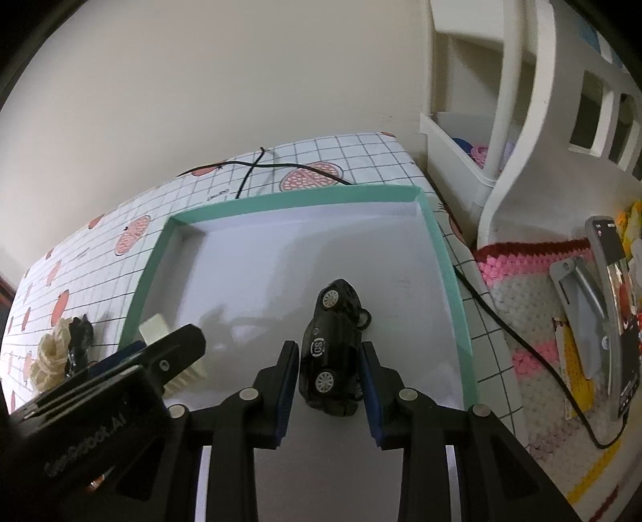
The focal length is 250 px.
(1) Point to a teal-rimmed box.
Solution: (297, 199)
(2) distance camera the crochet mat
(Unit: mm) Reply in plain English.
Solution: The depth is 146mm.
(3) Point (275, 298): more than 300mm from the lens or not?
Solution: No.
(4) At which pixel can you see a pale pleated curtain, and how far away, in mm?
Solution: I can't find the pale pleated curtain in this picture.
